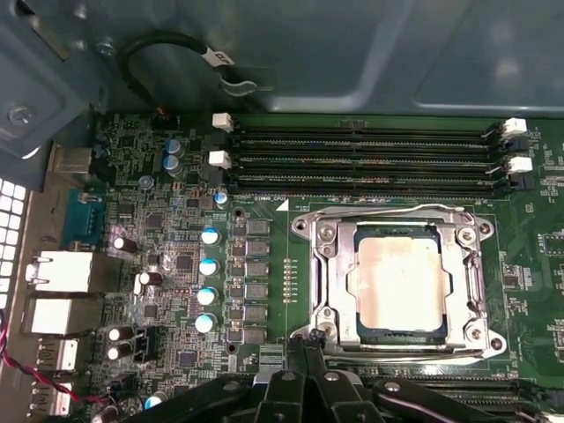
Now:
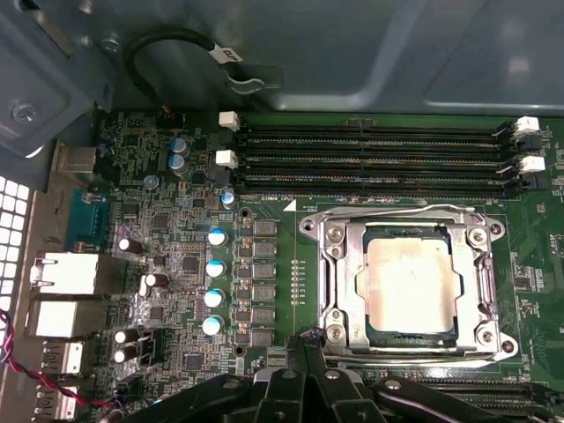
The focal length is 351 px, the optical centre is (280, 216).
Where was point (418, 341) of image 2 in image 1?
[408, 338]
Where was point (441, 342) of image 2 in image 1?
[430, 339]
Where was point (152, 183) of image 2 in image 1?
[147, 184]
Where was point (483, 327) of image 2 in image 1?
[472, 324]
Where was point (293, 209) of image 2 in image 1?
[286, 209]
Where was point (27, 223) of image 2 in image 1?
[24, 222]
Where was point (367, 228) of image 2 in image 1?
[359, 227]
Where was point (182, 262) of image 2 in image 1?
[176, 261]
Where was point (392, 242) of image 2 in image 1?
[383, 241]
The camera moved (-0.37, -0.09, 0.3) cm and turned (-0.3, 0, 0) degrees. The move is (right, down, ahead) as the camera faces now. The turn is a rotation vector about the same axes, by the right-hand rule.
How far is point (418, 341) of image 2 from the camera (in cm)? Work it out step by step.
Same point in image 1: (408, 338)
Lens distortion: small
Corrected for the turn = (408, 338) rotated by (0.3, 0, 0) degrees = (408, 336)
Parallax in x = 408 - 418 = -10 px
Pixels from centre = 408 - 280 = 128 px
Depth = (focal length * move right - pixels from centre * move ahead) / parallax = (351 * (-0.37) - 128 * 0.3) / (-10) = (-129.87 - 38.4) / (-10) = -168.27 / (-10) = 16.8 cm
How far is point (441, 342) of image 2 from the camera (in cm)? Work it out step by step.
Same point in image 1: (430, 339)
Lens distortion: small
Corrected for the turn = (430, 339) rotated by (0.3, 0, 0) degrees = (430, 337)
Parallax in x = 430 - 441 = -11 px
Pixels from centre = 430 - 280 = 150 px
Depth = (focal length * move right - pixels from centre * move ahead) / parallax = (351 * (-0.37) - 150 * 0.3) / (-11) = (-129.87 - 45) / (-11) = -174.87 / (-11) = 15.9 cm
